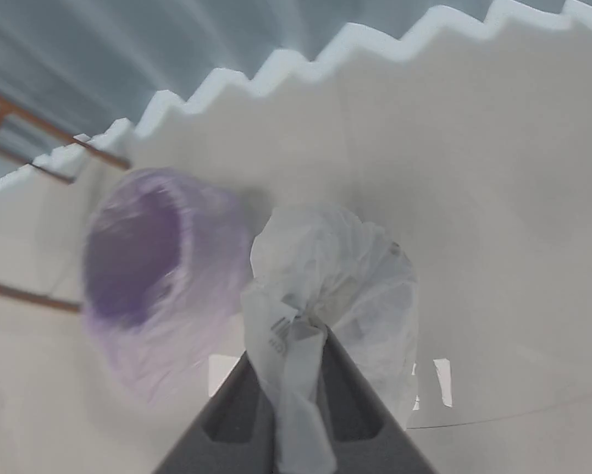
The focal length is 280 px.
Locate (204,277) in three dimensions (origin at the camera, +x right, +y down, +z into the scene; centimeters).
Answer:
(-10.7, 5.0, 33.0)

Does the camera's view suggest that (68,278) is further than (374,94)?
Yes

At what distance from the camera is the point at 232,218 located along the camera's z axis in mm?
368

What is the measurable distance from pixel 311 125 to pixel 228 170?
0.21m

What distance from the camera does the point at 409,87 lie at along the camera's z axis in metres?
0.51

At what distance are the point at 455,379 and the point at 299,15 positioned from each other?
700mm

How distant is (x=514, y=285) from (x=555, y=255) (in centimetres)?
8.4

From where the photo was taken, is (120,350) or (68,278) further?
(68,278)

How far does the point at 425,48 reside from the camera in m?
0.50

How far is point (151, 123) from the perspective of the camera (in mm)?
761

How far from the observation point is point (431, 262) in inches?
16.94

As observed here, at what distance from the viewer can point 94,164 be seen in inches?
32.50

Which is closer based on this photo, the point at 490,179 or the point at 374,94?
the point at 490,179

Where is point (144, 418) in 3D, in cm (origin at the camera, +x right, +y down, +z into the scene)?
(-33.7, 42.4, 55.9)

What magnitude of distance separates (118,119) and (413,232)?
92.1 centimetres

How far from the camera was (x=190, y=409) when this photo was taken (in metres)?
0.53

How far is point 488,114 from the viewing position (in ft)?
1.37

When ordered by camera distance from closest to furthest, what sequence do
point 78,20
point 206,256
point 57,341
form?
point 206,256
point 78,20
point 57,341

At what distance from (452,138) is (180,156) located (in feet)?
2.09

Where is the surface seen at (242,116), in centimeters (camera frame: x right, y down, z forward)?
(-13.3, -29.2, 64.9)

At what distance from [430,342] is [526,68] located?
52.2cm

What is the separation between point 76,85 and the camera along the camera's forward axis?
20.97 inches

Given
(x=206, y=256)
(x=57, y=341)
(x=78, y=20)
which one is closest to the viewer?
(x=206, y=256)
